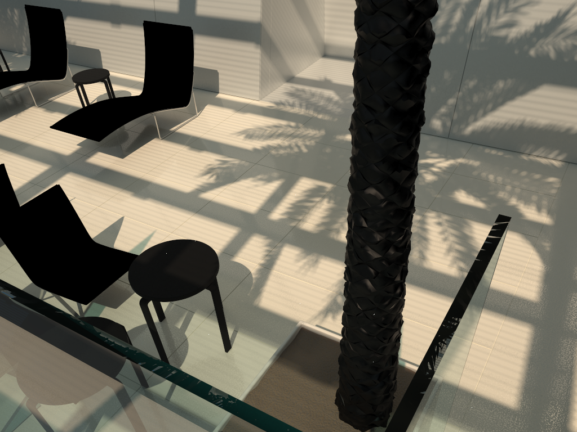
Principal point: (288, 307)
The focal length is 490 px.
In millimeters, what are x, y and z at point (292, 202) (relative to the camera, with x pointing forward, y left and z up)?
(5588, -48, 1197)

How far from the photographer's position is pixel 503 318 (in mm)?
4161

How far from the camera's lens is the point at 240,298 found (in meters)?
4.53

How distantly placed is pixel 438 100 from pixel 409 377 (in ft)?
15.1

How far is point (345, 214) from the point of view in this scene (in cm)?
536

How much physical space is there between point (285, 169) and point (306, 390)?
3.83 meters

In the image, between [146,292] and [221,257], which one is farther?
[221,257]

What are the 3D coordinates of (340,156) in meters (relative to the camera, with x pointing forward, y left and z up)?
(6.26, -0.66, 1.93)

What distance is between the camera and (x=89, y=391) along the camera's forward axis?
2.74ft

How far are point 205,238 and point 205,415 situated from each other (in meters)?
4.74

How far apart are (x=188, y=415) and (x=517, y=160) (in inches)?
249

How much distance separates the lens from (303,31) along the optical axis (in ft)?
26.3

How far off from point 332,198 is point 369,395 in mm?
3473

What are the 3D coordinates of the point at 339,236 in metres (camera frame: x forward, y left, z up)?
(5.09, -0.53, 0.73)

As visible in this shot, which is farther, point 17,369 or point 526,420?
point 526,420

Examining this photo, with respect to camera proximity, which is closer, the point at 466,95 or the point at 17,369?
the point at 17,369

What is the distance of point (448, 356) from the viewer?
66cm

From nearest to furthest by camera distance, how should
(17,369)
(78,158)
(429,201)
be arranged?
1. (17,369)
2. (429,201)
3. (78,158)

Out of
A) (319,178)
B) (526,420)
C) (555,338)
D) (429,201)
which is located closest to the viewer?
(526,420)

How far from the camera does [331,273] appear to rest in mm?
4694

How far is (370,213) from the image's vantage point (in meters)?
1.83

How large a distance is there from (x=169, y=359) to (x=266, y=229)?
189 cm

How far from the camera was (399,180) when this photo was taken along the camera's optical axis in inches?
68.1
